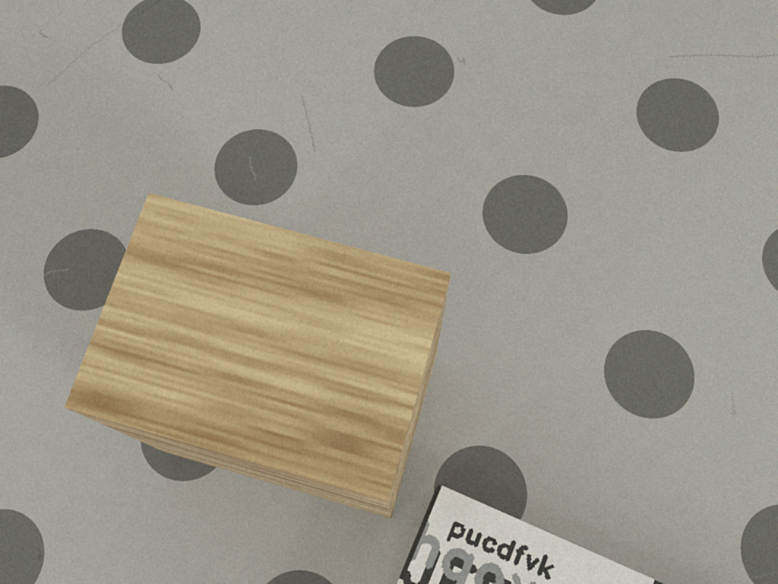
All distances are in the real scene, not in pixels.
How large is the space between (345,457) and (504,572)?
0.066m

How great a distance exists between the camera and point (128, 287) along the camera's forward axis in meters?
0.165

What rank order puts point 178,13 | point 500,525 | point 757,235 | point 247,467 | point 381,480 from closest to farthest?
point 381,480 → point 247,467 → point 500,525 → point 757,235 → point 178,13

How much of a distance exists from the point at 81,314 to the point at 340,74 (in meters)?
0.101

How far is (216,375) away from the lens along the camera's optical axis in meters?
0.160

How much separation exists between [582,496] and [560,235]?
2.80 inches

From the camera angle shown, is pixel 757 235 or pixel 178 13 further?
pixel 178 13

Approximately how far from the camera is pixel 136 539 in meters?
0.220

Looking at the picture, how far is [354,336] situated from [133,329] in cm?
4.2

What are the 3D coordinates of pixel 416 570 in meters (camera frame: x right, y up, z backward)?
(0.006, -0.064, -0.200)

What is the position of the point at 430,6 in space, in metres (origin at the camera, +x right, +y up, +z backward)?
(0.013, 0.087, -0.264)

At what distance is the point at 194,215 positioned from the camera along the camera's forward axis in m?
0.170

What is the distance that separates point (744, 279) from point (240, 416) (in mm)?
150

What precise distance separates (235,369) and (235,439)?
0.042 feet

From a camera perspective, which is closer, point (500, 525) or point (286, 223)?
point (500, 525)

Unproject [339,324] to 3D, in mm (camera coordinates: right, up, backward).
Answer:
(-9, -6, -163)

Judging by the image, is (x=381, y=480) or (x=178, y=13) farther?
(x=178, y=13)

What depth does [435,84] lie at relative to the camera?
10.10 inches

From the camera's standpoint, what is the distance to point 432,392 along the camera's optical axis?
23.0 centimetres

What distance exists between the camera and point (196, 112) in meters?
0.255

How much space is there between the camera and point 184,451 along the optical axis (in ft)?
0.626

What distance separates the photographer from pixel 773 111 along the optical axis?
0.829 ft

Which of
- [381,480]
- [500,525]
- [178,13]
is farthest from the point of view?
[178,13]
